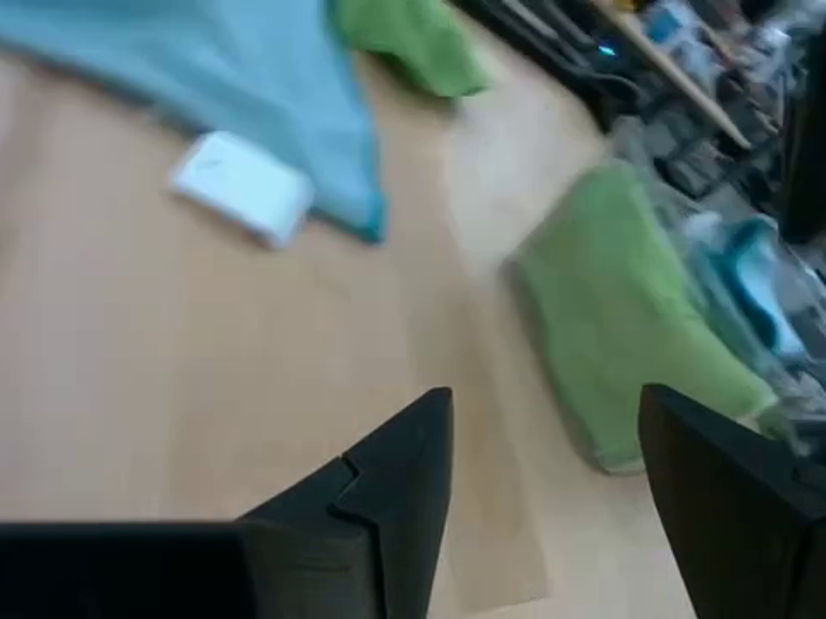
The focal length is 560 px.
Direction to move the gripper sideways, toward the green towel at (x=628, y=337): right.
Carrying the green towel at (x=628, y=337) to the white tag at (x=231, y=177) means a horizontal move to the left in the frame.
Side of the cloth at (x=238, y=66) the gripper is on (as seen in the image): right
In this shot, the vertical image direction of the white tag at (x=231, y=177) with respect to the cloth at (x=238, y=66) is down.
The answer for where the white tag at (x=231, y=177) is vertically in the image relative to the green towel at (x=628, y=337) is up.
